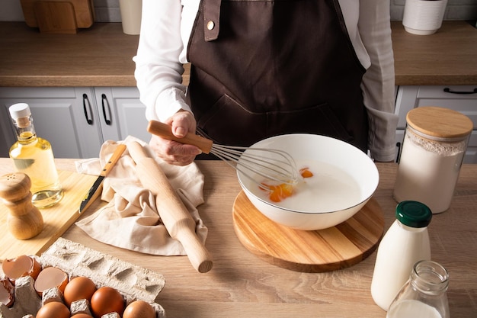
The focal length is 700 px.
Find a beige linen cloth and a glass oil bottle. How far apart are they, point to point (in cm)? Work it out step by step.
Beige linen cloth: at (139, 204), depth: about 117.6 cm
Glass oil bottle: at (34, 159), depth: about 120.2 cm
Gap in the image plane: about 20.0 cm
Depth gap = 120.2 - 117.6 = 2.6 cm
Distance = sqrt(gap in the image plane^2 + depth gap^2) = sqrt(20.0^2 + 2.6^2) = 20.2 cm
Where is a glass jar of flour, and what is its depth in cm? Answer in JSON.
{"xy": [432, 156], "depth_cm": 111.9}
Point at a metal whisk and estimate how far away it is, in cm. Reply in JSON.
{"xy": [240, 157], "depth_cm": 119.0}
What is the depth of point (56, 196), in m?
1.228
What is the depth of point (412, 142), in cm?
113.7
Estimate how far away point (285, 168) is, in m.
1.230
